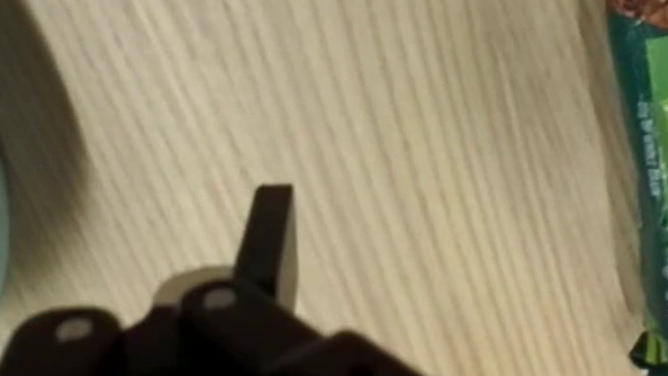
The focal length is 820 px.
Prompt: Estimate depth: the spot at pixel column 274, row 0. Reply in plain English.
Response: Close to 21.5 centimeters.

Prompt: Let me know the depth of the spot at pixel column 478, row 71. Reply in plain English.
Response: About 21.1 centimeters from the camera.

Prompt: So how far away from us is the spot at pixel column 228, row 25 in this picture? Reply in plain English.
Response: I'd estimate 21.9 centimeters.

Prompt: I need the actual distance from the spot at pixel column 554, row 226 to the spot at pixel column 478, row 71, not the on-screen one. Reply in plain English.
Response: Around 4.7 centimeters.

